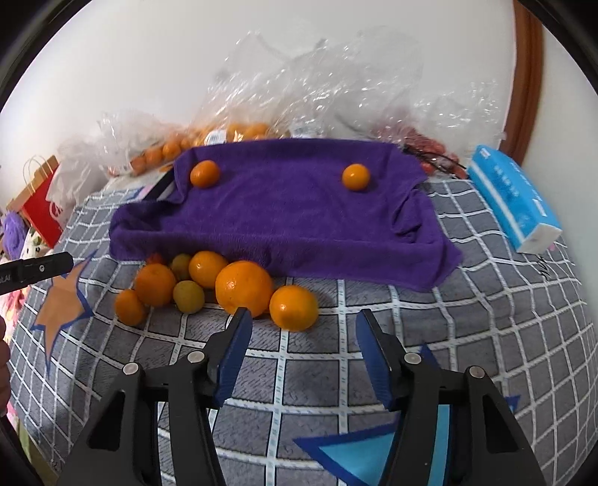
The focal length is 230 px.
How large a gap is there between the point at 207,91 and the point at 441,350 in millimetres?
492

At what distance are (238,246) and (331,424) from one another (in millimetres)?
147

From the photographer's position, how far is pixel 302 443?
10.4cm

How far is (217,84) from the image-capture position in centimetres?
30.7

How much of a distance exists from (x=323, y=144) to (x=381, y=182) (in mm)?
100

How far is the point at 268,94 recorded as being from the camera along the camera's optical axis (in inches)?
12.85

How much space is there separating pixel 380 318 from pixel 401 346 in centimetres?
8.3

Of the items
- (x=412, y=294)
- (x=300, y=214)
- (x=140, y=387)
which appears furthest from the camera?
(x=300, y=214)

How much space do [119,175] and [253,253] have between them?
48.0cm

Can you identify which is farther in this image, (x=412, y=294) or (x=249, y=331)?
(x=412, y=294)

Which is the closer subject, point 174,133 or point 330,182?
point 330,182

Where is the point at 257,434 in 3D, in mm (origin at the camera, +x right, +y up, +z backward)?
(-28, -112, -108)

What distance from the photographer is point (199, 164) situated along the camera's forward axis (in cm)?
27.3

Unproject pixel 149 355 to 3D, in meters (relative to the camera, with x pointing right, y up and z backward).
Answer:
(-0.125, -0.082, -0.144)

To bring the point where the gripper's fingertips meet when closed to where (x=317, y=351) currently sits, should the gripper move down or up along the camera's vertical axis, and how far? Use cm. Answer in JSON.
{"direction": "down", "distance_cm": 3.1}

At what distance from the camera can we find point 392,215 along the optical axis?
21.8 cm

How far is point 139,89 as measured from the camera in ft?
1.10

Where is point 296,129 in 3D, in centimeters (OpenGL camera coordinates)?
(-1.0, 19.4, -32.3)

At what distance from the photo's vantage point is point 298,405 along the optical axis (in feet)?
0.41

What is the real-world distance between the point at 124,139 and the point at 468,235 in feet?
1.76

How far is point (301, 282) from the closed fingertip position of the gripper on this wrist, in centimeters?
5.9

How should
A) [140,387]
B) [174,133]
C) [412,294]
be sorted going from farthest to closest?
[174,133] > [412,294] > [140,387]

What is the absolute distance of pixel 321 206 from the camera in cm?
24.5

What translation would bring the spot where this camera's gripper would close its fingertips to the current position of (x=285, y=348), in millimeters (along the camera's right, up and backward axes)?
(-13, -30, -23)

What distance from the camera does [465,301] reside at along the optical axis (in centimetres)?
15.6

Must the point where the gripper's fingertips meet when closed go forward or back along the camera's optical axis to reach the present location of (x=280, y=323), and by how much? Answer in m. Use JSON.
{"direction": "forward", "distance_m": 0.020}

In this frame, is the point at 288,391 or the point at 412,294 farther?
the point at 412,294
